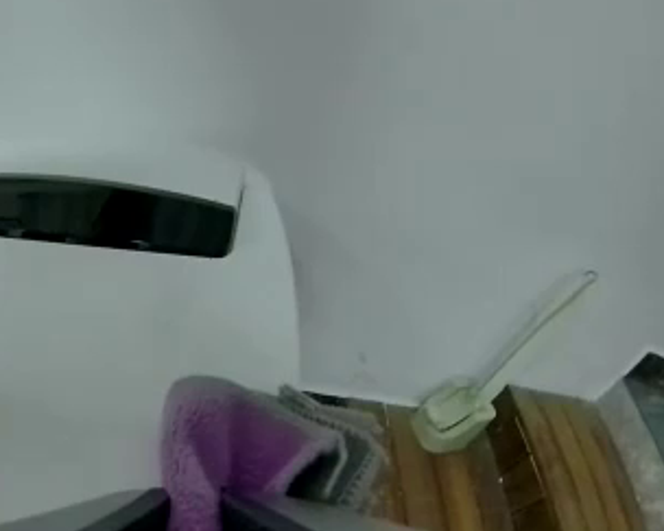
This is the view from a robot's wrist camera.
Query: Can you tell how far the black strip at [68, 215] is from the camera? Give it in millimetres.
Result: ~162 millimetres
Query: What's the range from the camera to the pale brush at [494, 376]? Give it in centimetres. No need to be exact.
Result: ~67 centimetres
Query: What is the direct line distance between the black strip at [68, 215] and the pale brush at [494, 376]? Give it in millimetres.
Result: ~749 millimetres
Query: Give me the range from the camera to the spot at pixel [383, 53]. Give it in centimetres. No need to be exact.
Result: ~36 centimetres
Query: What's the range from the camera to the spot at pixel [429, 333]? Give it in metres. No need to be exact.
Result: ~0.58 metres
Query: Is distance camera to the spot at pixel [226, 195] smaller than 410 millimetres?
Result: yes
